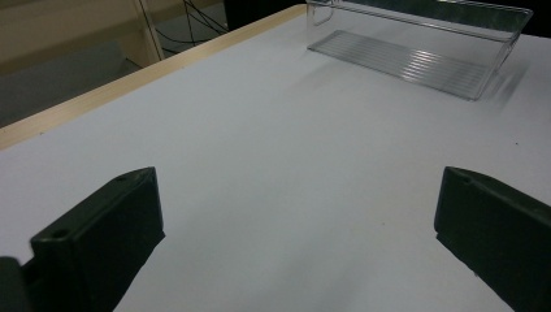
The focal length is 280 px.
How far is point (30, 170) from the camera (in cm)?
28.5
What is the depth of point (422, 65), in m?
0.387
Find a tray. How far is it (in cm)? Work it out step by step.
Position in the image: (434, 42)
Endpoints: (308, 29), (507, 55)
Size in pixels = √((507 - 308)² + (55 - 29)²) = 201 px
Actual size ≈ 25.4 cm
Depth = focal length · actual size / size in pixels = 280 · 25.4 / 201 = 35.4 cm
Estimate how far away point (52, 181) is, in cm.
27.3
